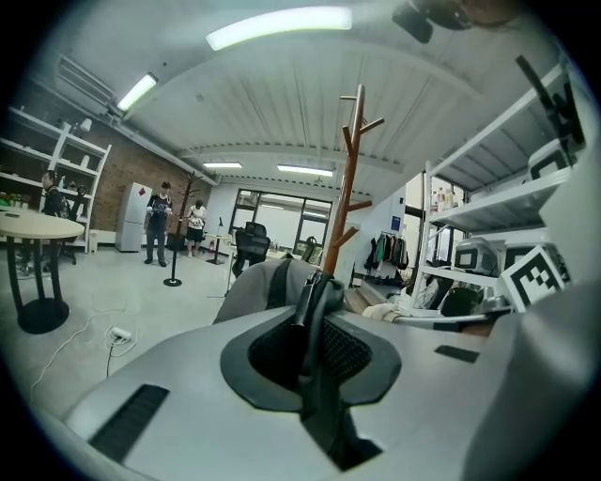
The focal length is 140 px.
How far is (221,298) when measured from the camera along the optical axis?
179.6cm

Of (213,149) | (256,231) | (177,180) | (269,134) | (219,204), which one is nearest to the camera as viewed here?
(256,231)

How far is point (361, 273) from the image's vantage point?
3842 mm

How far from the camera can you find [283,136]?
234.5 cm

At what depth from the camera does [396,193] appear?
12.786 feet

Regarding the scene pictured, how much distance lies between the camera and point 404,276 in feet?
12.832

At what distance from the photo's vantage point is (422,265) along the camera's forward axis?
937 millimetres

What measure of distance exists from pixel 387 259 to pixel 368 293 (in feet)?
4.191

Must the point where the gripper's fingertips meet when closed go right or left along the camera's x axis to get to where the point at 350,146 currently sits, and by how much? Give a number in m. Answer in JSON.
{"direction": "right", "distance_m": 0.137}

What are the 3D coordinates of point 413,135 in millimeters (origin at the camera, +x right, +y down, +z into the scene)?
(1666, -1551, 1503)

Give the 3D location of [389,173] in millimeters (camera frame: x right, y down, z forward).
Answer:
(1836, -1394, 2559)

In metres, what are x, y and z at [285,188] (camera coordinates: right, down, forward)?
(-0.561, -1.664, 4.452)

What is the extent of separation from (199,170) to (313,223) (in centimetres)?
411.3

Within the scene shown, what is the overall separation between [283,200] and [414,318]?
4.644 metres

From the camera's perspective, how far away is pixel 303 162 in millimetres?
3126

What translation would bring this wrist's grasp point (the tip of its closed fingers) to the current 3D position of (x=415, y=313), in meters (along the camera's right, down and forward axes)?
(0.892, 0.536, 0.762)

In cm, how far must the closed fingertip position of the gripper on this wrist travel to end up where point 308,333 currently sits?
3.1

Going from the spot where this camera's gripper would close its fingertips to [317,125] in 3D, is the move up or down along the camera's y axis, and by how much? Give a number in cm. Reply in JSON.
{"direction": "up", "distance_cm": 189.2}

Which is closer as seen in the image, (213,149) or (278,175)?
(213,149)

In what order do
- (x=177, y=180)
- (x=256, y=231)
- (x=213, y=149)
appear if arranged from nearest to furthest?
(x=256, y=231) < (x=213, y=149) < (x=177, y=180)

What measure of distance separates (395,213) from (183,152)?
6.541m

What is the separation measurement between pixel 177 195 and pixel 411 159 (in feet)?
19.738

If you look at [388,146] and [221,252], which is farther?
[221,252]

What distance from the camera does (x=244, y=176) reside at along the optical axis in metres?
4.456

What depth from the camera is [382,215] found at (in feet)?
12.811

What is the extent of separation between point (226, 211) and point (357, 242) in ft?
13.997
